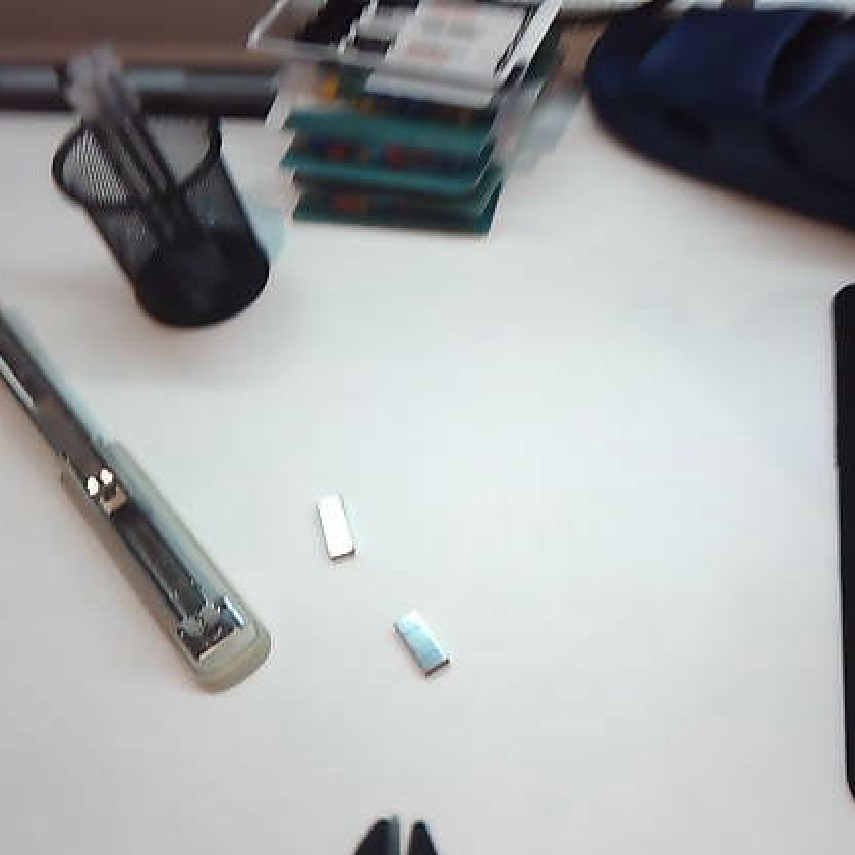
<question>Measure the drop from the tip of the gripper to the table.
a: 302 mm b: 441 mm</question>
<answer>a</answer>
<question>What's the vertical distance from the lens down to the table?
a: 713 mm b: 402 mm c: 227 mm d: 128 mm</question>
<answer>b</answer>
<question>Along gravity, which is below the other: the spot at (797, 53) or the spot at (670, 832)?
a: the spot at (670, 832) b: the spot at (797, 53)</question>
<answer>a</answer>
